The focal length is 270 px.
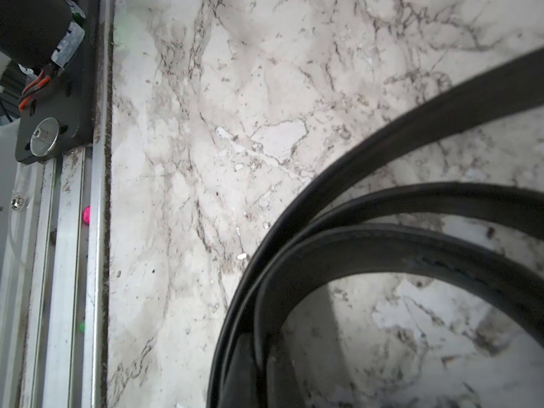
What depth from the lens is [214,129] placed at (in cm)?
16.2

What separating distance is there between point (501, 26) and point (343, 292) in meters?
0.135

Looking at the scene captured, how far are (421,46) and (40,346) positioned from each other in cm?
26.8

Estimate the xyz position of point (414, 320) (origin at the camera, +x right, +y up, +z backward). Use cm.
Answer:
(5.6, -4.3, -11.1)

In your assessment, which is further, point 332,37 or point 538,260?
point 332,37

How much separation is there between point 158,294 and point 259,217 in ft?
0.231

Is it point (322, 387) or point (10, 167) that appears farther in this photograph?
point (10, 167)

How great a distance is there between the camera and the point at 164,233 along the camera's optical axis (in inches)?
6.06

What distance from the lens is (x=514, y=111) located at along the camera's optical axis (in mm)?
118

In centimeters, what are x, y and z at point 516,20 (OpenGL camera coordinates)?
(11.1, 7.8, -12.8)

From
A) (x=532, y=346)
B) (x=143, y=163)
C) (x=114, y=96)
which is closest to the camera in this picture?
(x=532, y=346)

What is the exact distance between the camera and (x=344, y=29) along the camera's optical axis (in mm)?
153

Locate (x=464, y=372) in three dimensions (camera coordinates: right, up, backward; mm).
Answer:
(69, -57, -103)

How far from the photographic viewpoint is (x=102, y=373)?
14.3 centimetres

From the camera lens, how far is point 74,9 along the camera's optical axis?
0.669 feet

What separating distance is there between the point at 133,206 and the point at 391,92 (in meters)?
0.161

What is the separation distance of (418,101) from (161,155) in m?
0.148

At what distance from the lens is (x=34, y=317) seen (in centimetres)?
16.1

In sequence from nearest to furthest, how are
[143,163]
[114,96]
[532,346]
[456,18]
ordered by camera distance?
1. [532,346]
2. [456,18]
3. [143,163]
4. [114,96]

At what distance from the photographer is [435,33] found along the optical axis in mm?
137

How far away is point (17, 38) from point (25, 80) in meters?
0.048

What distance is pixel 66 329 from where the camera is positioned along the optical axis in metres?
0.153

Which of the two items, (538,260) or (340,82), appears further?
(340,82)
